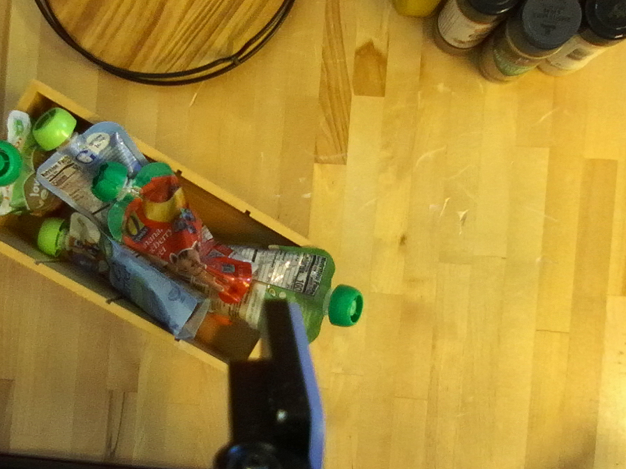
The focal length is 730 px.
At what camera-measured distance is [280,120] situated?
0.651 metres

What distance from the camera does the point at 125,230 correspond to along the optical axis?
0.563m

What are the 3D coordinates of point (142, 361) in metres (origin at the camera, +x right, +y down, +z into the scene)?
(-0.153, 0.114, 0.639)

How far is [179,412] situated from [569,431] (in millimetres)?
336

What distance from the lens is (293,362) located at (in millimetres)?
119

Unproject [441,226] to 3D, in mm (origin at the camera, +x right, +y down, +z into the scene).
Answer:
(108, -7, 655)

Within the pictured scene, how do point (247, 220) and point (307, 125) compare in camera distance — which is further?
point (307, 125)

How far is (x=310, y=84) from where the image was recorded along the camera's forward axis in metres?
0.653

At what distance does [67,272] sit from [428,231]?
1.011 feet

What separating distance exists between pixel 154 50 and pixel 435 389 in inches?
15.03

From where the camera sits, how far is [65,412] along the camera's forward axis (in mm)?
635

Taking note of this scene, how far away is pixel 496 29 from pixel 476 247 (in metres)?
0.180

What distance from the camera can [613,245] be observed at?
0.662 metres

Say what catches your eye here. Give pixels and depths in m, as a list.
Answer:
- red pouch (172,229): 0.542 m

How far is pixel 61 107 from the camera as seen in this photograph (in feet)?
1.769

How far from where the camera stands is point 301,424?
0.109 meters

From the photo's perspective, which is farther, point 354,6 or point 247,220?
point 354,6
